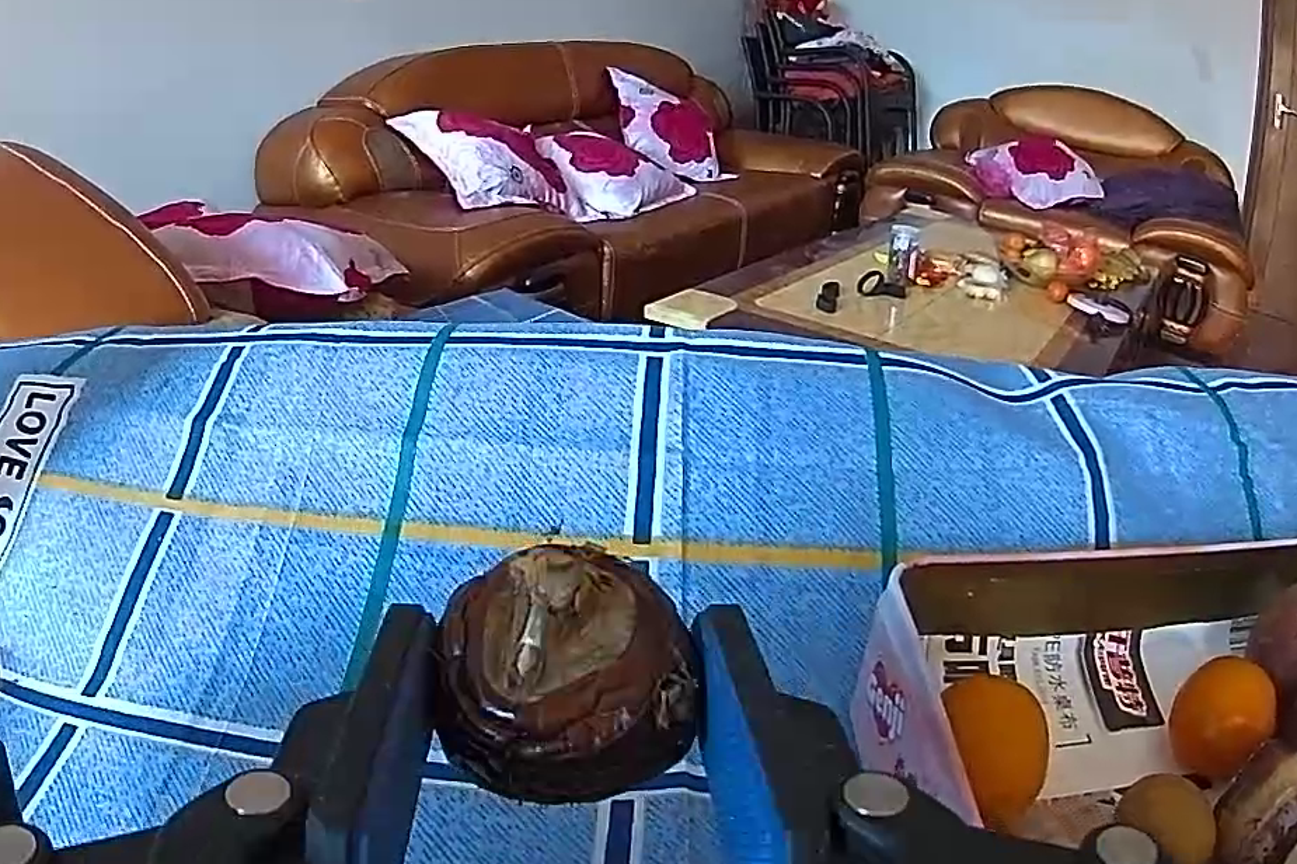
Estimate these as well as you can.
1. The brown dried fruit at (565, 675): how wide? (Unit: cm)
about 3.3 cm
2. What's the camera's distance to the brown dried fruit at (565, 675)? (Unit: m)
about 0.102 m
